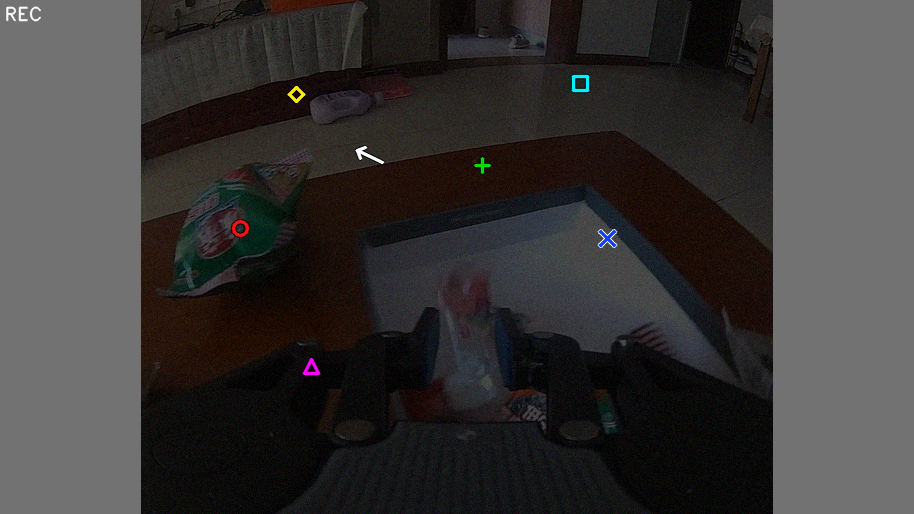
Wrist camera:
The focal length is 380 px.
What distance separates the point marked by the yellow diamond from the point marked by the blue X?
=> 1.627 meters
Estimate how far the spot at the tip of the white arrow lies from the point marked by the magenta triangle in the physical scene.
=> 1.333 meters
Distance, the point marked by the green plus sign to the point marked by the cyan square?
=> 2.017 meters
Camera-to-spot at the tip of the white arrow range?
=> 1.308 meters
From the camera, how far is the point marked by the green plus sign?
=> 0.364 meters
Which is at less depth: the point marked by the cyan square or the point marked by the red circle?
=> the point marked by the red circle
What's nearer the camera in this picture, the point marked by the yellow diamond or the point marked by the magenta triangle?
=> the point marked by the magenta triangle
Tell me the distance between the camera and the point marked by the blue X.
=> 0.262 meters
